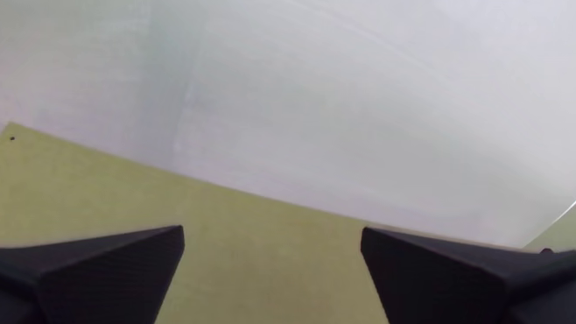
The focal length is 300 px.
<question>What's the camera-distance offset of the point at 277,112 beyond the point at 193,37? In cm, please. A rough figure will do.</question>
<answer>It's 9 cm deeper.</answer>
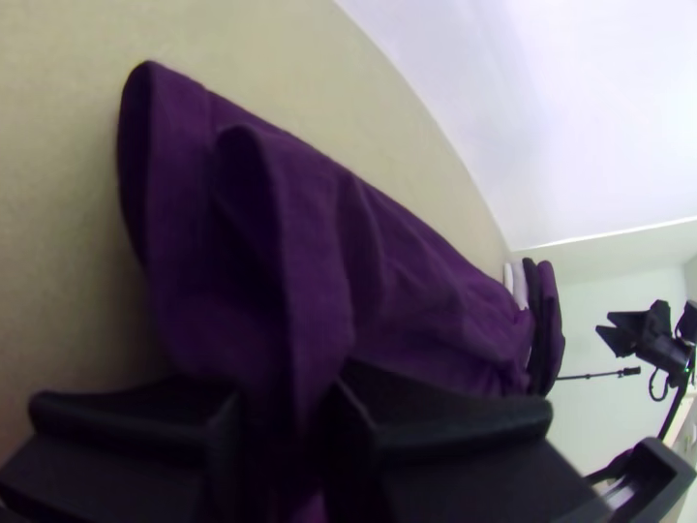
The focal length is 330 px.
<question>What's the camera-distance offset of the point at 253,33 beyond the point at 153,48? In cm, please. A rough figure will do.</question>
<answer>It's 5 cm deeper.</answer>
